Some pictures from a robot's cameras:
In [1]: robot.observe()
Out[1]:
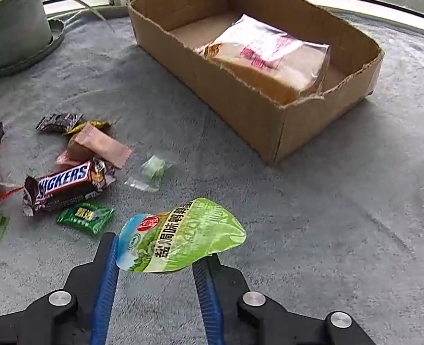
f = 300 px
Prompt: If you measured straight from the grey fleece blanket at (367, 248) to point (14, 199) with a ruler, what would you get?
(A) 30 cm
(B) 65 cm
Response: A

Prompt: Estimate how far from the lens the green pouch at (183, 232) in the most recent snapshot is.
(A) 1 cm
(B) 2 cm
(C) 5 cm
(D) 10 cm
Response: D

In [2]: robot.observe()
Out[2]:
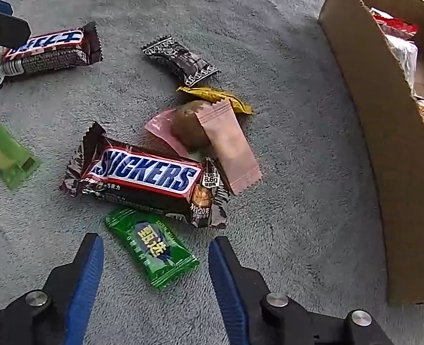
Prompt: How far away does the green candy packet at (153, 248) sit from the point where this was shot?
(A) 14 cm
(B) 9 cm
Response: A

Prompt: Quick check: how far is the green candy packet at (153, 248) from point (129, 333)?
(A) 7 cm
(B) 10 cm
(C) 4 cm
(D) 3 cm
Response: C

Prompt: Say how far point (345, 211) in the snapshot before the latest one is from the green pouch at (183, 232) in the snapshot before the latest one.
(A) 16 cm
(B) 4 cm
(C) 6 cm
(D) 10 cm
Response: A

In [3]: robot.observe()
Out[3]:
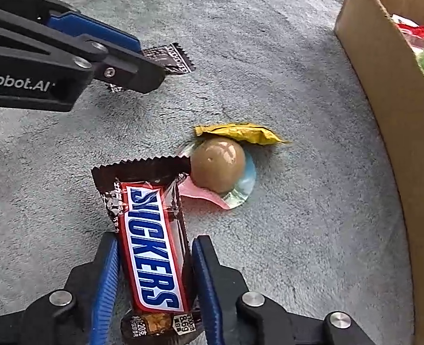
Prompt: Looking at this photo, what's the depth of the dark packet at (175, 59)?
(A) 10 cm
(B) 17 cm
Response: B

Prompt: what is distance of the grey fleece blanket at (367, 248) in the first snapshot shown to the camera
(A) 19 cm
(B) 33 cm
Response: A

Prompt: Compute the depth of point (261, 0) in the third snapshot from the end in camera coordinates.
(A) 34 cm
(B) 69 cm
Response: A

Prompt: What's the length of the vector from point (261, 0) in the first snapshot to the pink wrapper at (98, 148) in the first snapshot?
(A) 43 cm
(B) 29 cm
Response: B

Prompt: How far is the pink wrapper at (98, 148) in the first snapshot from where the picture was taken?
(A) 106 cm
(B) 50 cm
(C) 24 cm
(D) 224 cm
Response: C

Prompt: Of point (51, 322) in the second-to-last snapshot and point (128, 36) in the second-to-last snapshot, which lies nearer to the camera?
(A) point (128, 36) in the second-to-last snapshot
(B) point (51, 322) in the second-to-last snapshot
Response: B

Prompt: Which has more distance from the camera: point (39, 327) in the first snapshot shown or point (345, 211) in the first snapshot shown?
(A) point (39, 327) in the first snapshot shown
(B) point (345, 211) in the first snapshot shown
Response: B

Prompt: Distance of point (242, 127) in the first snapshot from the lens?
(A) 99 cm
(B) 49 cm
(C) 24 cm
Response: C

